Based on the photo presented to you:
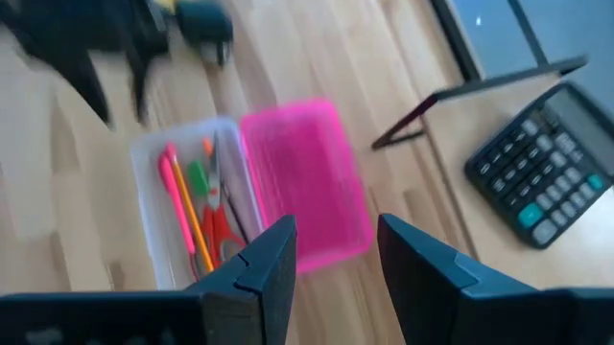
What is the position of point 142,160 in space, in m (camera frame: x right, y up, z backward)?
(-0.223, 0.018, -0.404)

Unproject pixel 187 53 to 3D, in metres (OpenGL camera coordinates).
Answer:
(-0.181, 0.175, -0.447)

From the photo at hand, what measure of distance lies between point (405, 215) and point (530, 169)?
0.592ft

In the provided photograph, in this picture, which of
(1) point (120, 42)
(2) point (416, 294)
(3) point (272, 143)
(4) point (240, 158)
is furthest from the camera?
(3) point (272, 143)

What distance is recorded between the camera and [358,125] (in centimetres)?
47.4

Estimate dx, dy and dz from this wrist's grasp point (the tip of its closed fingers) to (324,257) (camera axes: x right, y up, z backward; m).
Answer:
(0.005, -0.093, -0.309)

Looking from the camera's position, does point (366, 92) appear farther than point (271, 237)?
Yes

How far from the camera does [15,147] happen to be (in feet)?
1.253

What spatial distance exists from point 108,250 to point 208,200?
0.132 meters

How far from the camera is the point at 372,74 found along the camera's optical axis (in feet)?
1.629

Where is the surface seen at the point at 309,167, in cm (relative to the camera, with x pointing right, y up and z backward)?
(-0.5, 1.0, -44.3)

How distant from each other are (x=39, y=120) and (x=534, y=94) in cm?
59.2

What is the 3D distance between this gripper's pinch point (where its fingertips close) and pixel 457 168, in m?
0.256

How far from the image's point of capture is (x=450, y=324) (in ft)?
0.204

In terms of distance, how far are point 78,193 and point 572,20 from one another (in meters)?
2.084

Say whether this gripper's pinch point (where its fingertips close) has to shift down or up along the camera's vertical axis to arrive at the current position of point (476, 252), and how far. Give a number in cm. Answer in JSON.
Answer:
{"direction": "down", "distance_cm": 6.0}

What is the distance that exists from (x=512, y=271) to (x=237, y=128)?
34.9cm

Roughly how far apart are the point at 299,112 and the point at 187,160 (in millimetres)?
167

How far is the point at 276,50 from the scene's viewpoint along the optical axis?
0.474 metres

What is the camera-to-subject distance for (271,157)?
1.431ft

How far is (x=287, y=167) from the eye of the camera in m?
0.437

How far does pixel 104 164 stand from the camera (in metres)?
0.397

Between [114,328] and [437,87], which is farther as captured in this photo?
[437,87]

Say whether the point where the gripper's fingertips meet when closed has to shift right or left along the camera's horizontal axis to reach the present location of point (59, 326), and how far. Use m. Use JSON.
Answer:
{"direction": "left", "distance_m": 0.040}

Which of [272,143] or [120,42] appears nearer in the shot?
[120,42]

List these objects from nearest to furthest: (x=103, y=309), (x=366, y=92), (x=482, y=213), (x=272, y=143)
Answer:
(x=103, y=309) < (x=482, y=213) < (x=272, y=143) < (x=366, y=92)

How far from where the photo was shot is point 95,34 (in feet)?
0.698
